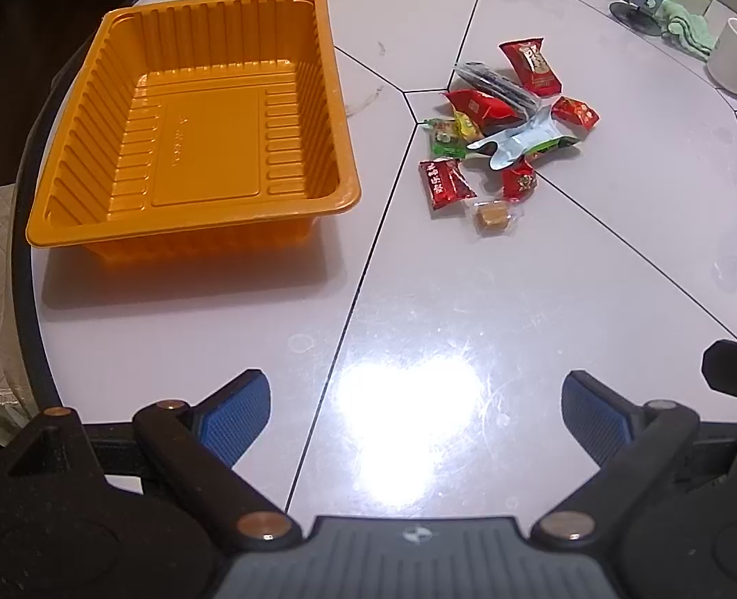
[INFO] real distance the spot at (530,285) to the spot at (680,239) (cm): 16.5
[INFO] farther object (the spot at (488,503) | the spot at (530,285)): spot at (530,285)
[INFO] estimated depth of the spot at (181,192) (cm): 37.7
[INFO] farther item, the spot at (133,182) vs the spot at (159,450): spot at (133,182)
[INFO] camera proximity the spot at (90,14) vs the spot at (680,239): spot at (680,239)
